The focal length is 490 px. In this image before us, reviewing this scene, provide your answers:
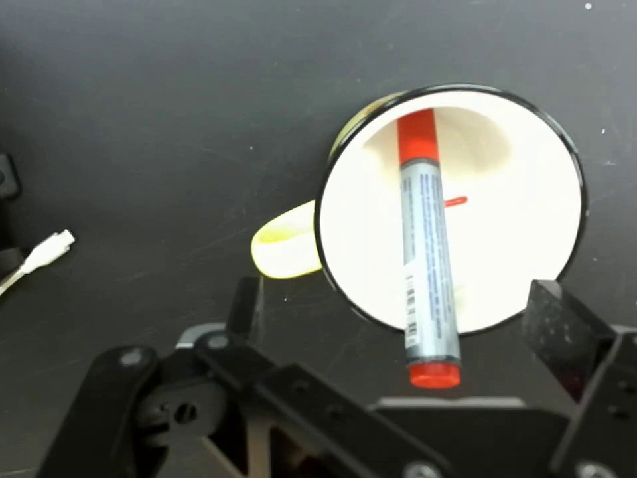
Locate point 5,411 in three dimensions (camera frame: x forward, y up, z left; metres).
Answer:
(0.311, -0.112, 0.203)

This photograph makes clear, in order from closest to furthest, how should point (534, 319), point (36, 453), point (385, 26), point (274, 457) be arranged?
point (274, 457) < point (534, 319) < point (385, 26) < point (36, 453)

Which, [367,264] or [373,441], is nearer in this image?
[373,441]

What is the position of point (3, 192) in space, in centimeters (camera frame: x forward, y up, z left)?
(25.3, 2.5, 16.6)

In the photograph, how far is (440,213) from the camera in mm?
197

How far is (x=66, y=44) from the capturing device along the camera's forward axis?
0.239m

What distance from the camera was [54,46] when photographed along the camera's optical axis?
239 mm

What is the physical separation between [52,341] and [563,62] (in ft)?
1.058

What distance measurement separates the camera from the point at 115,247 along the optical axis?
0.273 meters

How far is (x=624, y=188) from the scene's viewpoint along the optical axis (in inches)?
10.21

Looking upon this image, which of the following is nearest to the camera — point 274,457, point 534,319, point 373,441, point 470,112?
point 373,441

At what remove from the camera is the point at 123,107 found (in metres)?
0.248

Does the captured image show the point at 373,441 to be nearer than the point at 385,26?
Yes

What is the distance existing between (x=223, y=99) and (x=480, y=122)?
4.99 inches

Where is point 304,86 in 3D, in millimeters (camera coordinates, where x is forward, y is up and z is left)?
(244, 76, 7)

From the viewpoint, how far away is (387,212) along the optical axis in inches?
7.63

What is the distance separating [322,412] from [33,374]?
0.942 feet

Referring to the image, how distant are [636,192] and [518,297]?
126 millimetres

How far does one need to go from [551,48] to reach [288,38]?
12.7cm

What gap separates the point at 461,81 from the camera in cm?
24.3

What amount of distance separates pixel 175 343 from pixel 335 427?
0.763ft

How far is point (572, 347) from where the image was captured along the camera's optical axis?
0.133 m

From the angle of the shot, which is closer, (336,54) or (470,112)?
(470,112)
